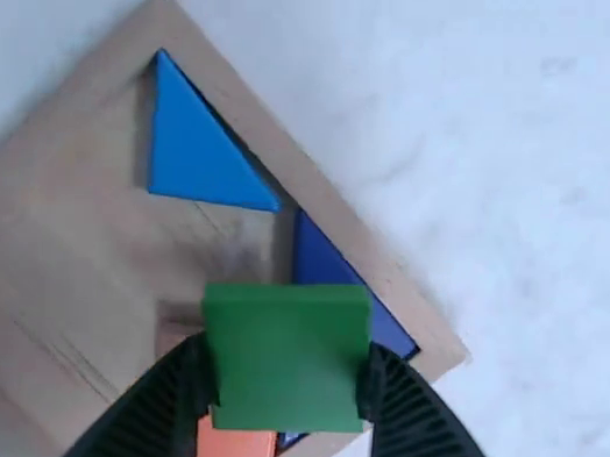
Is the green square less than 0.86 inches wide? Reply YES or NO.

NO.

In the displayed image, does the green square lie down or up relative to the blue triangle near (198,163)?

down

